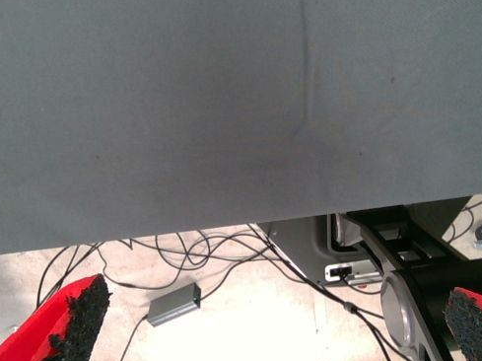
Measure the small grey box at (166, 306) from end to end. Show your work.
Real size: about 21.6 cm
Edges: (148, 315), (200, 293)
Apparent size = sqrt((200 - 148)^2 + (315 - 293)^2) = 56 px
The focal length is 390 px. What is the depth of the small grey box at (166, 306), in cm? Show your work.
Distance from the camera = focal length * real size / apparent size = 390 * 21.6 / 56 = 150.4 cm
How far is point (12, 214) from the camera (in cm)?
24.0
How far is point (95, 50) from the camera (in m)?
0.193
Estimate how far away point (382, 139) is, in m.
0.228
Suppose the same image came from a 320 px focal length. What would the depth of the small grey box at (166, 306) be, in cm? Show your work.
Distance from the camera = focal length * real size / apparent size = 320 * 21.6 / 56 = 123.4 cm
